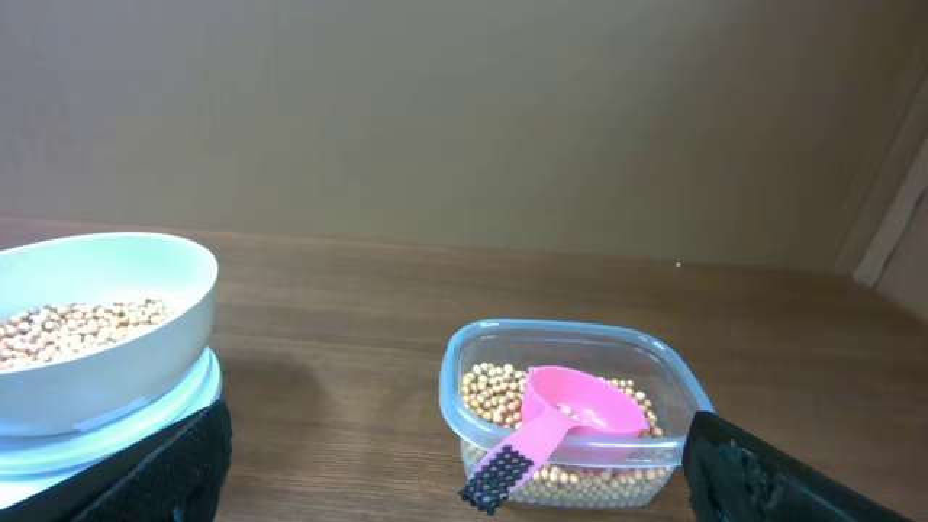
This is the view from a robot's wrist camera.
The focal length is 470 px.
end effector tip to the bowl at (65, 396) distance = 24.9cm
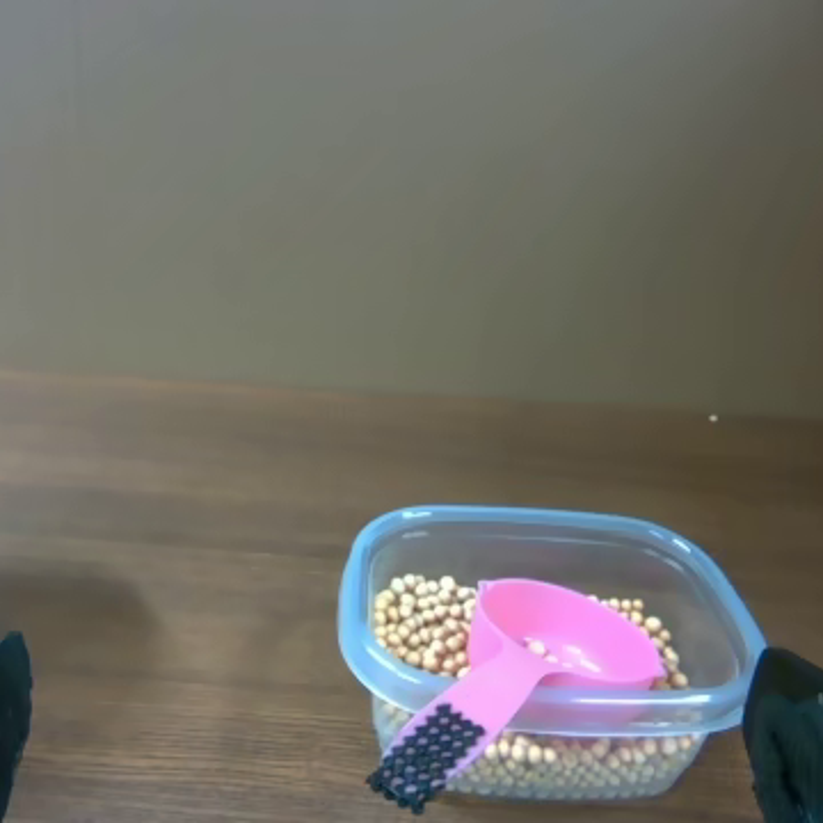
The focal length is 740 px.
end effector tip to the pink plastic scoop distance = 24.3cm
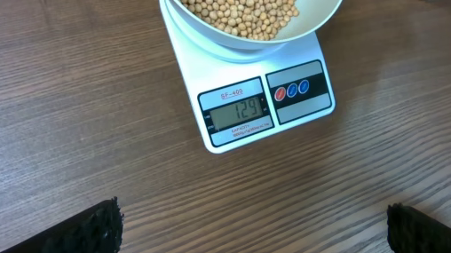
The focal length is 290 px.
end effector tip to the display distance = 20.3cm
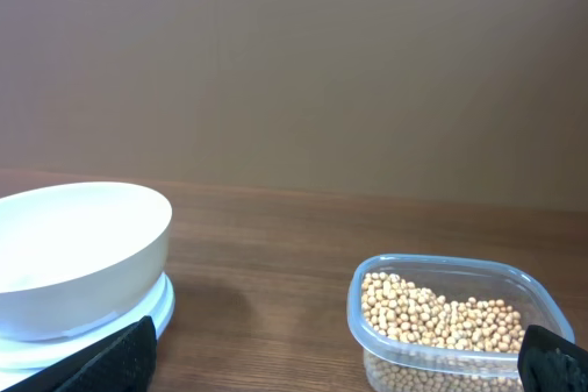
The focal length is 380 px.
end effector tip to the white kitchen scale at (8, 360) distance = 29.3cm
